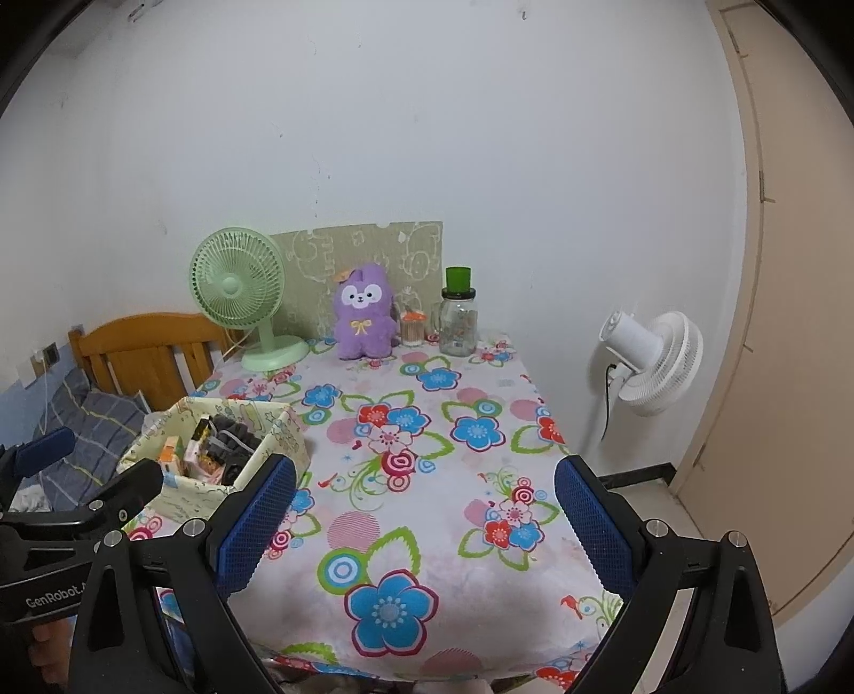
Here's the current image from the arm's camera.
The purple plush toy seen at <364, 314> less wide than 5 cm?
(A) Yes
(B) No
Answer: B
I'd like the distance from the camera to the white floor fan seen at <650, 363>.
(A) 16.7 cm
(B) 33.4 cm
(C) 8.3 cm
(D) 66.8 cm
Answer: D
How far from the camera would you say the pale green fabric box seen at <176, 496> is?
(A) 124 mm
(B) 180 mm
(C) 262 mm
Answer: C
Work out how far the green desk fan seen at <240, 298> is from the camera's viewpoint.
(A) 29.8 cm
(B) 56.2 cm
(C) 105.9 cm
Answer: B
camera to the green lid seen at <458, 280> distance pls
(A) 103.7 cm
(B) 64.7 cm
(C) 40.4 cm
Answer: B
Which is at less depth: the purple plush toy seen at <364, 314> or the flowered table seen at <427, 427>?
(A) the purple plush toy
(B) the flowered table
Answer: B
